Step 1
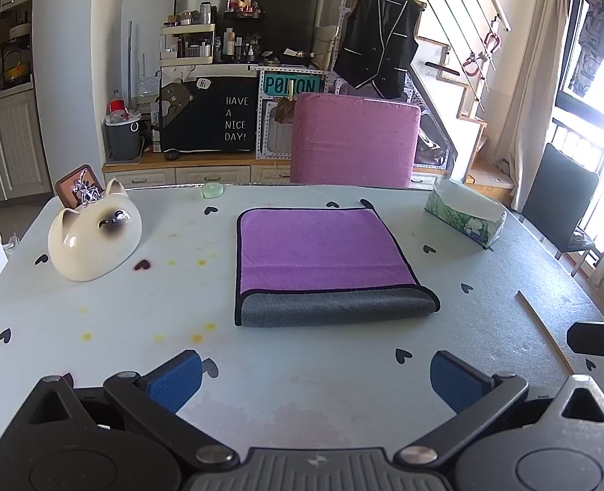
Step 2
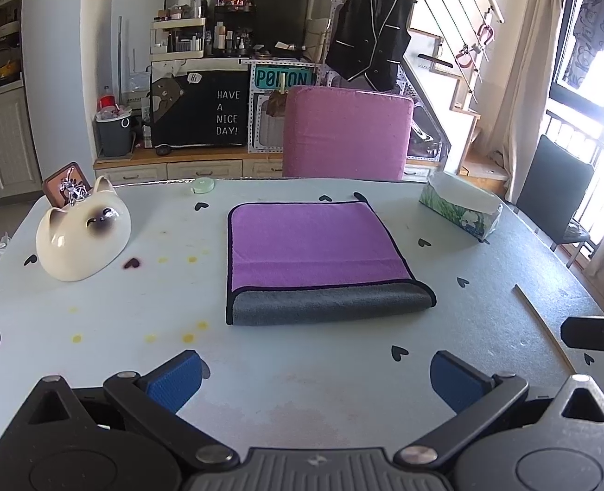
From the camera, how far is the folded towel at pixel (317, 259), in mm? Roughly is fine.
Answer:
About 561 mm from the camera.
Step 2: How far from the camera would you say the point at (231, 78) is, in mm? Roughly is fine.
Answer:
1874 mm or so.
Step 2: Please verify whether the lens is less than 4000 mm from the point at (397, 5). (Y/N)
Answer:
Y.
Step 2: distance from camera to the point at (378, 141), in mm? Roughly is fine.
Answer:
Roughly 1965 mm.
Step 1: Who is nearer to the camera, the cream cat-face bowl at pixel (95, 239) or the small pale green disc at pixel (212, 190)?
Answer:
The cream cat-face bowl, I think.
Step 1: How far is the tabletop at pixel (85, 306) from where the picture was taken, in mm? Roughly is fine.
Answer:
Roughly 443 mm from the viewpoint.
